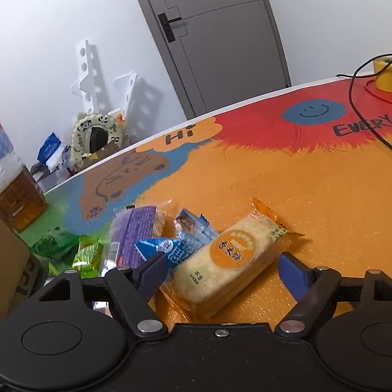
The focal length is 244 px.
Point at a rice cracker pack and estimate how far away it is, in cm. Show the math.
Position in the image: (225, 260)
Endpoints: (210, 242), (247, 285)
Span in the image = √((247 - 210)² + (285 - 242)²) = 57 px
Actual span ≈ 3.6 cm
Distance from the camera = focal length × actual span / span in the image = 244 × 3.6 / 57 = 15.4 cm
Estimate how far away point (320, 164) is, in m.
0.226
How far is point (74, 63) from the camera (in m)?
1.314
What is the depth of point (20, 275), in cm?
19.3
